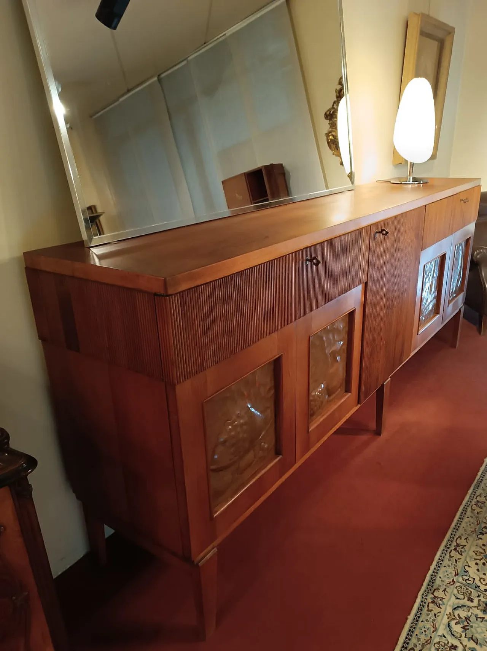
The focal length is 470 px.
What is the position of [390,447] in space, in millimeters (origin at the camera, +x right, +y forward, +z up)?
(549, 1749, -456)

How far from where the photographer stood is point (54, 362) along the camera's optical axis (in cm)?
105

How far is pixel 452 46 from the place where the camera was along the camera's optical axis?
9.12ft

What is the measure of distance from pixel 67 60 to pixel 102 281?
51 centimetres

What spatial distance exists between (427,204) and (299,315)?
85 centimetres

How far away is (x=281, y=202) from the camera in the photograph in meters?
1.48

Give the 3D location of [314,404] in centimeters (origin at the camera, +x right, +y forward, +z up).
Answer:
(20, 129, -22)

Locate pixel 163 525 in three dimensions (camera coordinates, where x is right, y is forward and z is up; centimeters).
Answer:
(-17, 98, -42)

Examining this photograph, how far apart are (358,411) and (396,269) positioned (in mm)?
723

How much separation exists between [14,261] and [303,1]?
130cm

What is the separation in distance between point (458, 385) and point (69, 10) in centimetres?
203

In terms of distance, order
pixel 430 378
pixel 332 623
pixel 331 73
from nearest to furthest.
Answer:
pixel 332 623 < pixel 331 73 < pixel 430 378

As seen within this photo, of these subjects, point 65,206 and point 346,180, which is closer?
point 65,206

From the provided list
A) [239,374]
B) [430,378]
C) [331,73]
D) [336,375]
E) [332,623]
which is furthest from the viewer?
[430,378]

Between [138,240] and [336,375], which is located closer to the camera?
[138,240]

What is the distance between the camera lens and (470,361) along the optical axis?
238 centimetres

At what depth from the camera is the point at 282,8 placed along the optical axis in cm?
148

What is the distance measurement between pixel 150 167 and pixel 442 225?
120cm

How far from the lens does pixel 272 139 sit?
1455mm

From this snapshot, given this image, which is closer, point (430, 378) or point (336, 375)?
point (336, 375)

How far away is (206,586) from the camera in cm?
101

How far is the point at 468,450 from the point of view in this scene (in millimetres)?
1712

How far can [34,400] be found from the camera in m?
1.09
